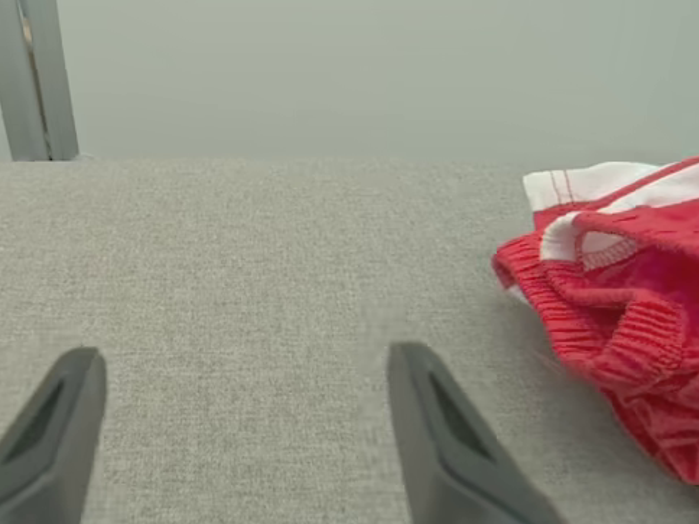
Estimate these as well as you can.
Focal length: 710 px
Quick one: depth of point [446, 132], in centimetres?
79.0 centimetres.
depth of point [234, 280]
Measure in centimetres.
31.3 centimetres.
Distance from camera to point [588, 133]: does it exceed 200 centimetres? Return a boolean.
False
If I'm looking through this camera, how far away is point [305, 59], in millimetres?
728 millimetres.
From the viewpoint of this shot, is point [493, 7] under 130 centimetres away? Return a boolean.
True
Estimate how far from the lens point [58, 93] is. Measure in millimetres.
706 millimetres.
